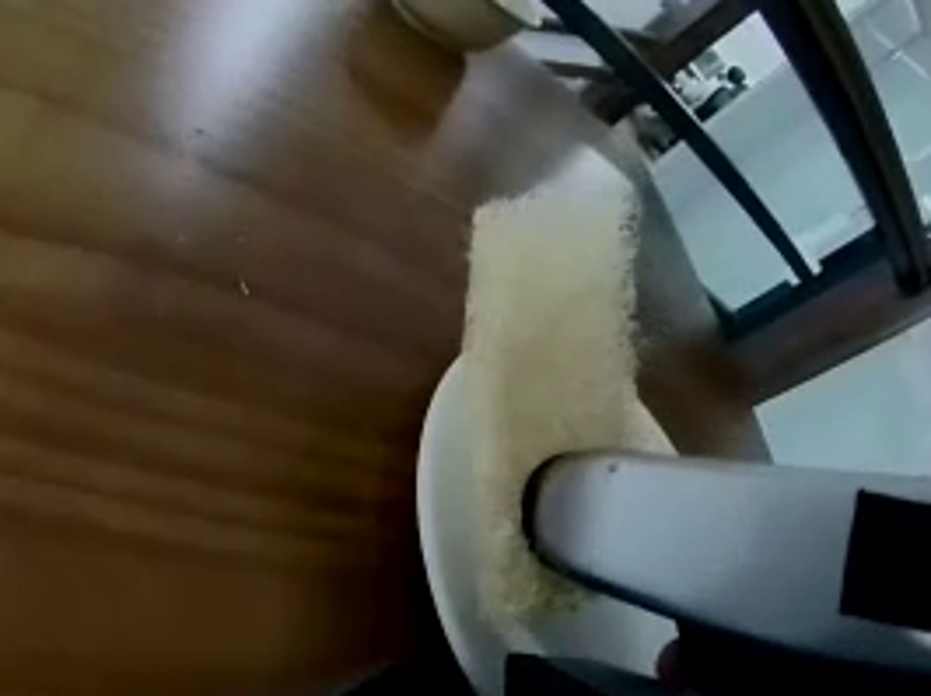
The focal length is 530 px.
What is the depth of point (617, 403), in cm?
10.5
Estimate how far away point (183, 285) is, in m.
0.117
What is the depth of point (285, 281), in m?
0.139
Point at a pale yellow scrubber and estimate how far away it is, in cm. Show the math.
Location: (554, 257)
Edge pixels: (471, 394), (632, 392)
Size in pixels = sqrt((632 - 471)^2 + (394 - 392)^2) = 161 px
Real size ≈ 3.2 cm
Depth = focal length * real size / size in pixels = 530 * 3.2 / 161 = 10.5 cm
